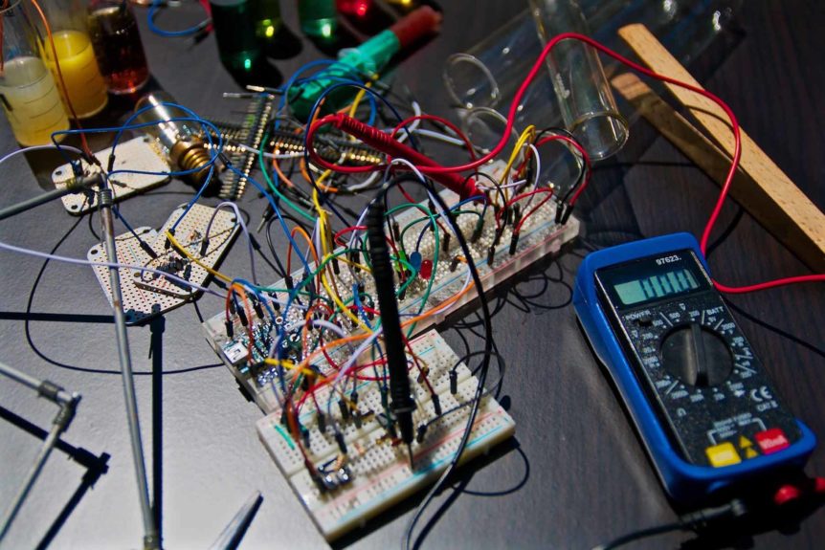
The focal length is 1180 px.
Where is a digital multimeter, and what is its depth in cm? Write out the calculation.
Location: (684, 367)
Opposite edges: (610, 249), (751, 478)
Apparent size = sqrt((751 - 610)^2 + (478 - 249)^2) = 269 px
Physical size: about 11.0 cm
Depth = focal length * physical size / apparent size = 1180 * 11.0 / 269 = 48.3 cm
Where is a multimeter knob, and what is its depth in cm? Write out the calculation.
Location: (697, 356)
Opposite edges: (663, 339), (729, 373)
Apparent size = sqrt((729 - 663)^2 + (373 - 339)^2) = 74 px
Physical size: about 3.1 cm
Depth = focal length * physical size / apparent size = 1180 * 3.1 / 74 = 49.4 cm
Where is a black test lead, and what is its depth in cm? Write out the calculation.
Location: (390, 326)
Opposite edges: (373, 202), (412, 466)
Apparent size = sqrt((412 - 373)^2 + (466 - 202)^2) = 267 px
Physical size: about 9.6 cm
Depth = focal length * physical size / apparent size = 1180 * 9.6 / 267 = 42.4 cm
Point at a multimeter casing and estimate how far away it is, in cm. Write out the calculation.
Location: (638, 396)
Opposite edges: (589, 254), (726, 486)
Apparent size = sqrt((726 - 589)^2 + (486 - 254)^2) = 269 px
Physical size: about 10.9 cm
Depth = focal length * physical size / apparent size = 1180 * 10.9 / 269 = 47.8 cm
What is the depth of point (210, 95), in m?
0.633
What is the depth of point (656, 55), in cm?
61.4
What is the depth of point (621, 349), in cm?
49.3
